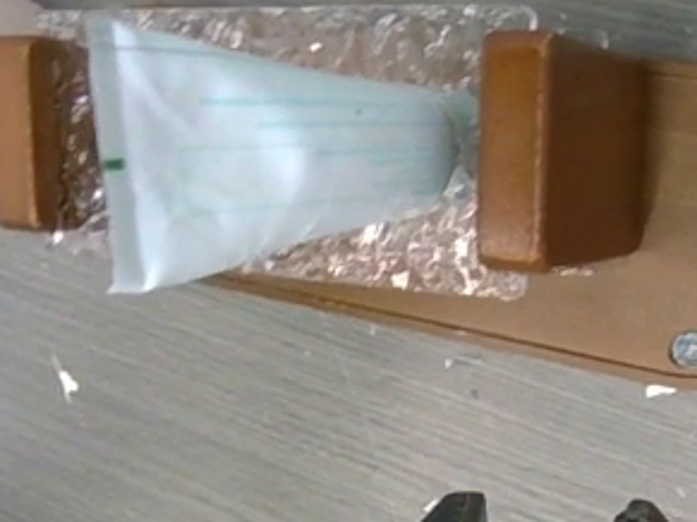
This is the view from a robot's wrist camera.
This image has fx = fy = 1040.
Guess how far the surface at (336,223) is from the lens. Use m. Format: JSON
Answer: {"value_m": 0.249}
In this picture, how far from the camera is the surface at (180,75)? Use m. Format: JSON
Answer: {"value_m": 0.213}
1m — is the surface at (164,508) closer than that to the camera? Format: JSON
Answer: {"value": true}
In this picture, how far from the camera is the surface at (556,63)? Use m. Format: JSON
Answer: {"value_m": 0.256}
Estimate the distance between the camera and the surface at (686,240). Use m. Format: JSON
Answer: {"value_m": 0.313}
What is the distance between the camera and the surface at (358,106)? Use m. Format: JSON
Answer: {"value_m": 0.250}
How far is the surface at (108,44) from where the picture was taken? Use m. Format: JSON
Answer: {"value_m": 0.203}
